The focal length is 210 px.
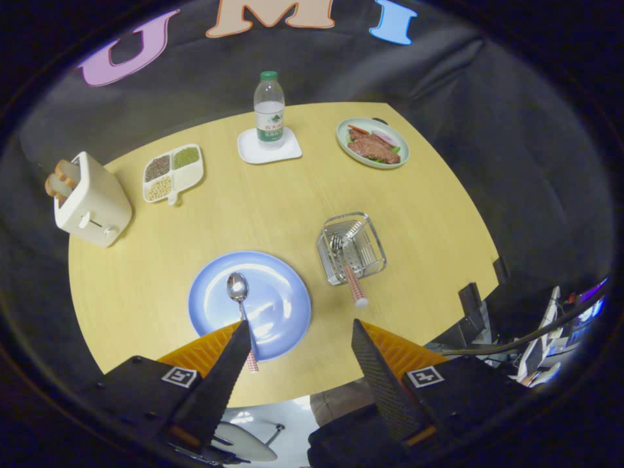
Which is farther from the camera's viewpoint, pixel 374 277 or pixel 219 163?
pixel 219 163

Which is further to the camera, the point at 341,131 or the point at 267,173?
the point at 341,131

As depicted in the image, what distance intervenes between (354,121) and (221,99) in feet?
1.328

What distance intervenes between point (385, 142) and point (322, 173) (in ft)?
0.694

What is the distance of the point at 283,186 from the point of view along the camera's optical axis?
1.424ft

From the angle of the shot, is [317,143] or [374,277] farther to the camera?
[317,143]

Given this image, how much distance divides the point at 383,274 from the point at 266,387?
330 millimetres

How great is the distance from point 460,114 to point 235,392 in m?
1.331

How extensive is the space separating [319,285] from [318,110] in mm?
586

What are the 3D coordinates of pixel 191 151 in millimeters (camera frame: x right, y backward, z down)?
(-281, -409, -226)

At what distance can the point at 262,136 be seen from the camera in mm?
413

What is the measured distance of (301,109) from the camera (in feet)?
1.819

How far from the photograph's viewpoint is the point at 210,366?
74 millimetres

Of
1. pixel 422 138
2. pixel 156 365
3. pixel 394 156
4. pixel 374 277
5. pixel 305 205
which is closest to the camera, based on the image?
pixel 156 365

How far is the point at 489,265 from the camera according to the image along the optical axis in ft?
1.378

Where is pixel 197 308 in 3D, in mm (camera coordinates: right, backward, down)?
(-195, -303, 143)

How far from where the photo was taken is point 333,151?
494 mm

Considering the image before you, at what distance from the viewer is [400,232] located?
0.423 metres

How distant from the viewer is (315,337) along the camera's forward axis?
0.327m

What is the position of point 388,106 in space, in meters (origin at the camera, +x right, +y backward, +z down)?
(0.298, -0.647, -0.573)

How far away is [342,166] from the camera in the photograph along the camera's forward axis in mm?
476

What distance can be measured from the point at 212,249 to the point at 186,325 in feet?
0.566

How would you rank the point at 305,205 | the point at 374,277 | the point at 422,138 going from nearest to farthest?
the point at 374,277, the point at 305,205, the point at 422,138
